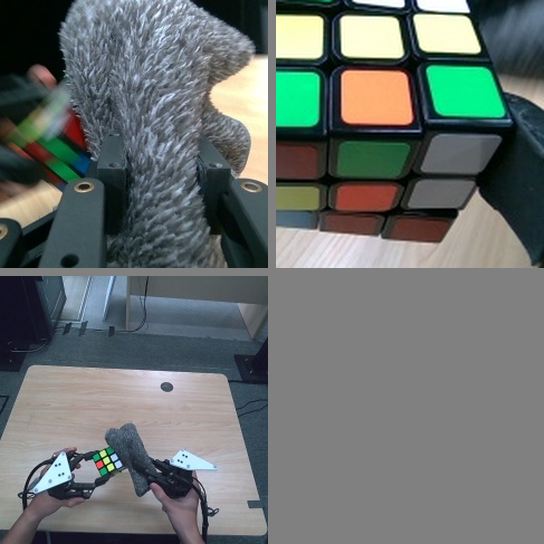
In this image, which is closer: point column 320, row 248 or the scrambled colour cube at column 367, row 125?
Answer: the scrambled colour cube at column 367, row 125
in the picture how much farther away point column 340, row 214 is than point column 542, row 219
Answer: 0.8 inches
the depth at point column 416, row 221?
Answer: 4.1 inches
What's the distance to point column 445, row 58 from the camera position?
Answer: 3.8 inches
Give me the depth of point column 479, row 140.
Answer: 3.4 inches
